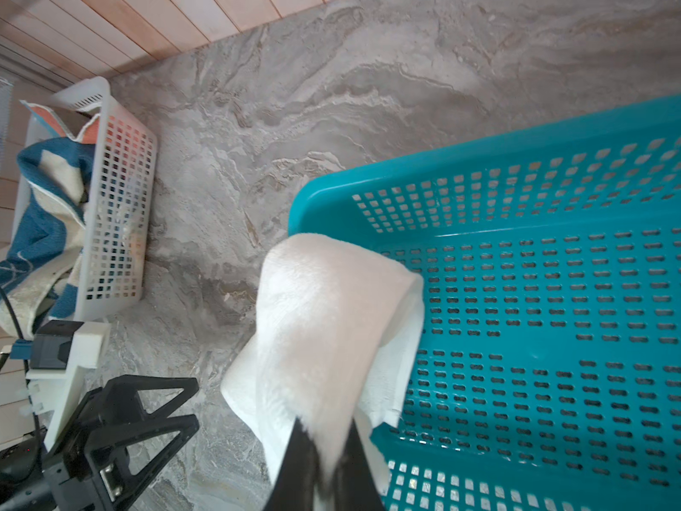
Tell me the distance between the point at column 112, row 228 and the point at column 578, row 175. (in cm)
About 53.0 centimeters, straight-line.

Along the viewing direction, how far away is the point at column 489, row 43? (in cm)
Looks like 27.8 centimeters.

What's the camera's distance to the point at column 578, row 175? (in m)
Roughly 0.192 meters from the viewpoint.

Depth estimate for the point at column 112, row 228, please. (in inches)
Roughly 15.7 inches.

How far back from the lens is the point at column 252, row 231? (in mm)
About 379 millimeters from the camera.

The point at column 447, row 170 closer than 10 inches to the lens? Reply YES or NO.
YES

